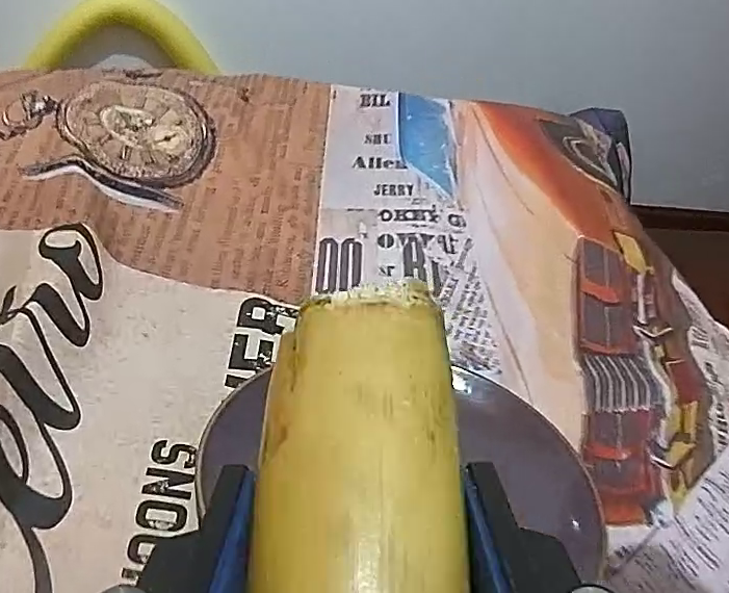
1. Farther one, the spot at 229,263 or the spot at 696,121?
the spot at 696,121
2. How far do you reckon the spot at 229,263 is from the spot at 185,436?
about 13.8 centimeters
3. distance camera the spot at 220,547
about 8.8 centimeters
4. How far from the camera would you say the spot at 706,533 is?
about 30.0 centimeters
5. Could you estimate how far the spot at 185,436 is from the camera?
about 30.4 centimeters
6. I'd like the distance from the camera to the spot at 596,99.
about 152.2 centimeters
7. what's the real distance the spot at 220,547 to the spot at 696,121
about 194.5 centimeters
